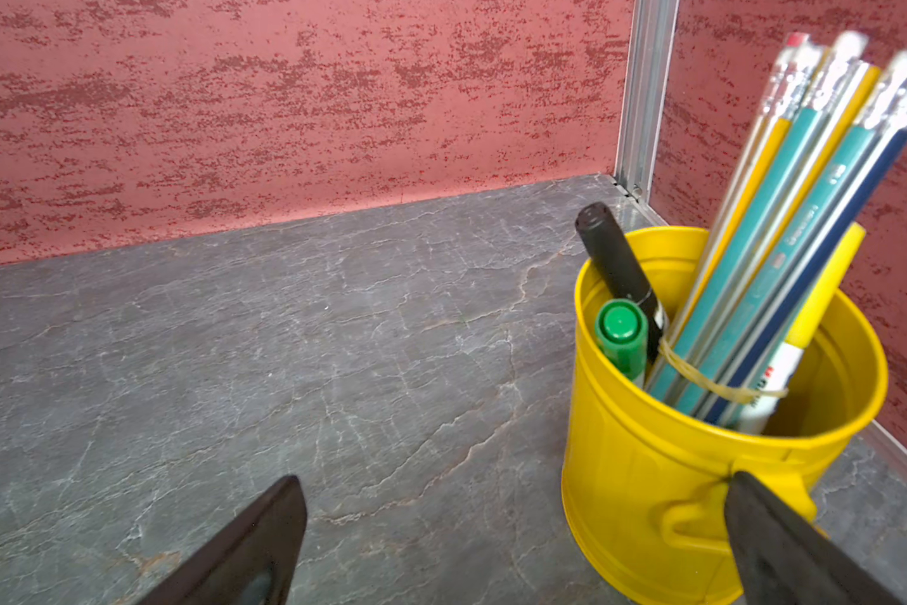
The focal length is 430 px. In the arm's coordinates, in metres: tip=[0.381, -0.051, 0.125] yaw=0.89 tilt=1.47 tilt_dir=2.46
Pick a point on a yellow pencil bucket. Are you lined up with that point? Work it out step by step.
Yellow pencil bucket: pixel (648, 469)
Where the gripper would land if it went straight down: below the image
Error right in the image ≈ 0.040 m
Error up in the image ≈ 0.024 m
Image right, in the arm's axes = (cos(yaw), sin(yaw)) = (cos(0.89), sin(0.89)) = (0.629, 0.777)
Image up, in the arm's axes = (-sin(yaw), cos(yaw)) = (-0.777, 0.629)
Move = error right × image right + error up × image up = 0.040 × (0.629, 0.777) + 0.024 × (-0.777, 0.629) = (0.007, 0.046) m
New position = tip + move = (0.381, -0.051) + (0.007, 0.046) = (0.388, -0.005) m
Length of the move = √(0.007² + 0.046²) = 0.047 m
Lined up (within 0.02 m)? 0.047 ≥ 0.02, so no
